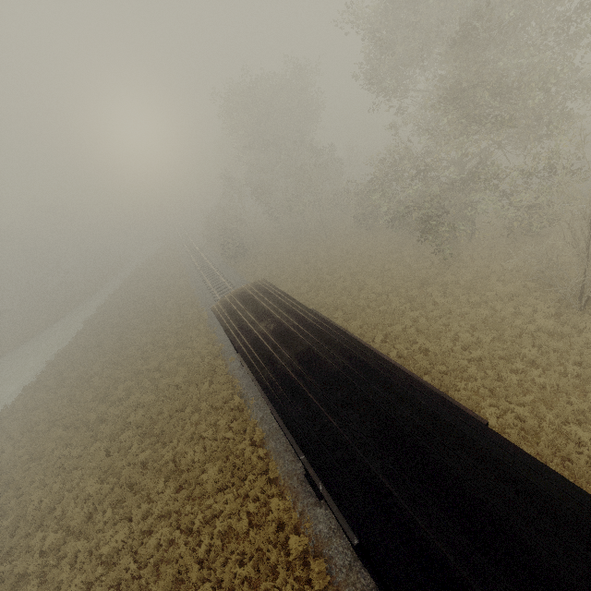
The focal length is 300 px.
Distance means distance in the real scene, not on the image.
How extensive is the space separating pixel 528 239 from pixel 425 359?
42.8 feet

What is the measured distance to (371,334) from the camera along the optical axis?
57.9 ft

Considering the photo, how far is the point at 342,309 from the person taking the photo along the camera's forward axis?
2131cm

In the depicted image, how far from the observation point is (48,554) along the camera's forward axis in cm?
1304

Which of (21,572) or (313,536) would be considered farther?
(21,572)

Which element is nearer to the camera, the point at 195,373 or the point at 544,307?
the point at 544,307

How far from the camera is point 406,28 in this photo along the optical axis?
16.8 metres

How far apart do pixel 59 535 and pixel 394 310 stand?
20679 millimetres

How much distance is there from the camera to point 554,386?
11773 millimetres

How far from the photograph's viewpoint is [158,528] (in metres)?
12.3

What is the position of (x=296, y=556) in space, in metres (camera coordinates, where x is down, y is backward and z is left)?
(8.71, -9.87, -0.05)

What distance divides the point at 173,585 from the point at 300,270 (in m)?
23.4

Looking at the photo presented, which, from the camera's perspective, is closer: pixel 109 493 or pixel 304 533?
pixel 304 533

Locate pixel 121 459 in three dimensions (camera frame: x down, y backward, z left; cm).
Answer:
(904, -1630, 960)

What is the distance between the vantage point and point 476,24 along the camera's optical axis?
13133 mm

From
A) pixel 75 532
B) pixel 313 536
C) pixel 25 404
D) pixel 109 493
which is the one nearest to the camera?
pixel 313 536

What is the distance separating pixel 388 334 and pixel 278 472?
9.28m

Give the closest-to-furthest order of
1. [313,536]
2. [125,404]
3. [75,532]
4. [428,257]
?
[313,536] < [75,532] < [125,404] < [428,257]

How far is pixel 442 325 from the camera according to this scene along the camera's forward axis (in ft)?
55.3
